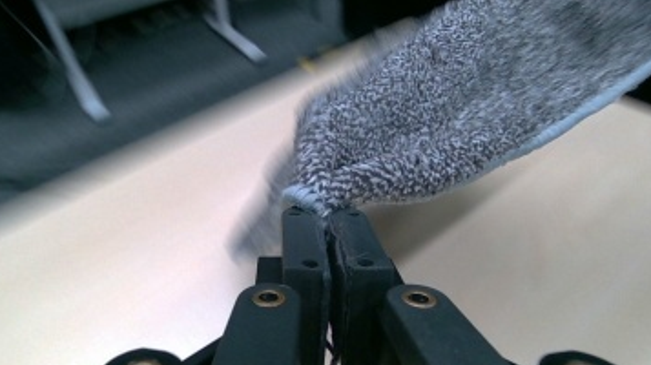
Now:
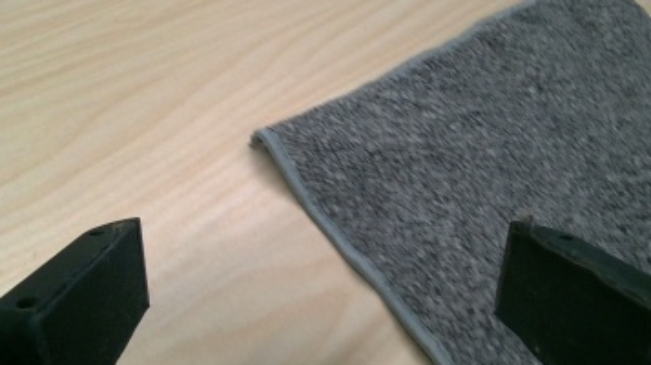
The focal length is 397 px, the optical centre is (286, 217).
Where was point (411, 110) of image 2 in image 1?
hidden
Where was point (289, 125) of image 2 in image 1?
hidden
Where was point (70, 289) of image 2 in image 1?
on the gripper
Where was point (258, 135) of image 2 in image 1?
hidden
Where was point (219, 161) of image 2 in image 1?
hidden
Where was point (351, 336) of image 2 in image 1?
out of view
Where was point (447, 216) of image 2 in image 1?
out of view
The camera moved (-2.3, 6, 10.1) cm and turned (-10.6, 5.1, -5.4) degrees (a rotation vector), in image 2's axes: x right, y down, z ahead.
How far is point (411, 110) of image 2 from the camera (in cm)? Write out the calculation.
Same point in image 1: hidden, so can't triangulate
Depth ~ 19.9 cm
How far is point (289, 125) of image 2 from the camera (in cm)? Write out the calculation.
Same point in image 1: hidden, so can't triangulate
Depth ~ 17.8 cm
